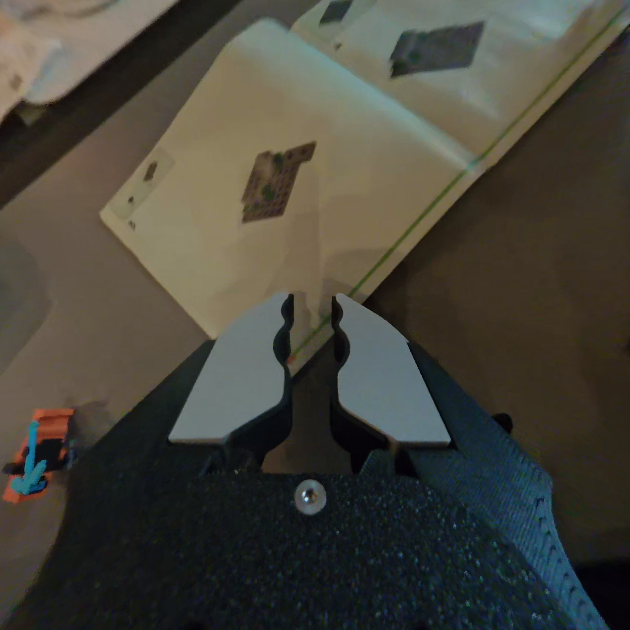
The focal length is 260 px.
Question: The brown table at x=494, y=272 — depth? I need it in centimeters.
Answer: 15.3 centimeters.

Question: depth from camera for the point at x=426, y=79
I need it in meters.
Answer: 0.177 meters.

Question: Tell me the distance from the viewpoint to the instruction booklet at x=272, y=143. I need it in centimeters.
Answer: 16.4 centimeters.

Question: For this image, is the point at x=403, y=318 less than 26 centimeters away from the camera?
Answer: Yes.

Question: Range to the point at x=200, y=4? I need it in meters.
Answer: 0.216 meters.

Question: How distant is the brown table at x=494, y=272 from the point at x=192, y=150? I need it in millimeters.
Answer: 206 millimeters.

